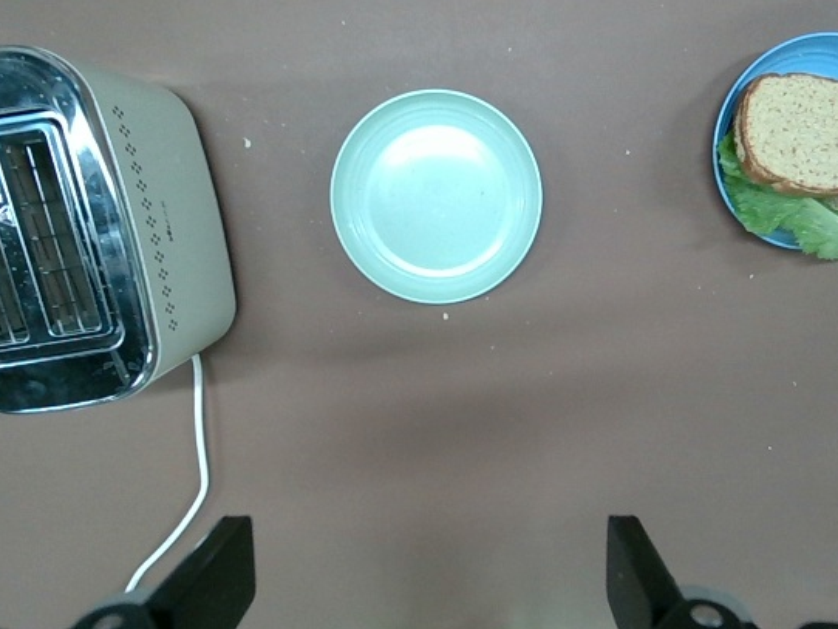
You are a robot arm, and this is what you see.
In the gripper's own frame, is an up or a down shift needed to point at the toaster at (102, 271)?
To aim directly at the toaster at (102, 271), the end effector must shift, in its own frame, up.
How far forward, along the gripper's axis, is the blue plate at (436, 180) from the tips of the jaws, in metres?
It's 0.426 m.
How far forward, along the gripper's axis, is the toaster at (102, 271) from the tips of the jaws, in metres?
It's 0.252 m.
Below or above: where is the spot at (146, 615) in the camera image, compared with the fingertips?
In the camera image, the spot at (146, 615) is below the fingertips.
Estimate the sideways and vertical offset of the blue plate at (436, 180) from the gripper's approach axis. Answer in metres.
It's 0.023 m left and 0.142 m up in the gripper's frame.
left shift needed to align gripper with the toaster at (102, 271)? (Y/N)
Y
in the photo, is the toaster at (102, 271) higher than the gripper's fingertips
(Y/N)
Y.
